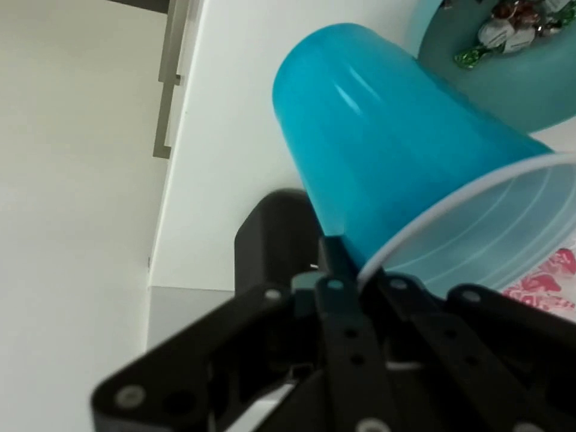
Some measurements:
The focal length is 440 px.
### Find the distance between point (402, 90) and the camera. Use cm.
Point (402, 90) sits about 16.1 centimetres away.

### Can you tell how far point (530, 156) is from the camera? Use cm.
Depth: 12.9 centimetres.

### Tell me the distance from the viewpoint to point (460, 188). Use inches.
That's 5.0 inches.

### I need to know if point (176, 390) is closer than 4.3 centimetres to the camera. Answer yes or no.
No.

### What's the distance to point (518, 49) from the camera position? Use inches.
Close to 13.9 inches.

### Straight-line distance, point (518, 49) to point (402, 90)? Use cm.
Looks like 25.0 centimetres.

